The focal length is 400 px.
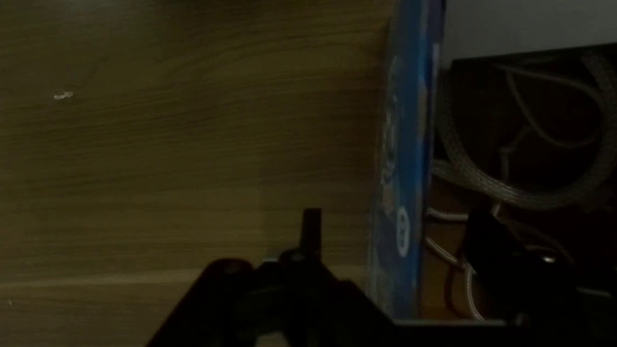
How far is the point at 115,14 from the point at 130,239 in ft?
0.65

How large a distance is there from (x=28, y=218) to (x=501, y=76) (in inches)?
17.20

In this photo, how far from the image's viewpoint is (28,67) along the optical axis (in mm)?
355

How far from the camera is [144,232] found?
1.235 ft

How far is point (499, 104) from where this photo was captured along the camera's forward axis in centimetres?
31.8

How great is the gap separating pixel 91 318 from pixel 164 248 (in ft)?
0.37

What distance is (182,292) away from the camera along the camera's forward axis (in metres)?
0.39

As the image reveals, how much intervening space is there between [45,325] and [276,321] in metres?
0.40

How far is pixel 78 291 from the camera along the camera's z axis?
1.308 ft

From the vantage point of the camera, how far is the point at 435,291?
0.35 metres

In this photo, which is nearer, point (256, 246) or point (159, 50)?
point (159, 50)

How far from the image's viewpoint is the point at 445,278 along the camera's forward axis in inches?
13.83

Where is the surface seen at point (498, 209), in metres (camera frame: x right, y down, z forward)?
(0.159, 0.030, 0.331)

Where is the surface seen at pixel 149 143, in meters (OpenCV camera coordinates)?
(-0.138, -0.026, 0.357)

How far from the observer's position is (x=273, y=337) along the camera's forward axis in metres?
0.39

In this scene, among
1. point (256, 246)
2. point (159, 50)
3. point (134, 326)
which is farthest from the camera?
point (134, 326)

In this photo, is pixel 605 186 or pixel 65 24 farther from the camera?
pixel 65 24

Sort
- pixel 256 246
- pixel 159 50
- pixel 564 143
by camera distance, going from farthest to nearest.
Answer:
pixel 256 246
pixel 159 50
pixel 564 143

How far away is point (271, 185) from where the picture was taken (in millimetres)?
353

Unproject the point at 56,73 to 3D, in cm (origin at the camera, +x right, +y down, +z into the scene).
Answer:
(-21.5, -8.6, 35.4)

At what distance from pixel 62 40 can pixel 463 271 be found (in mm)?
395

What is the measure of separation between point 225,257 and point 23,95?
0.23 metres

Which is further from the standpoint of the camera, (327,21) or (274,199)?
(274,199)
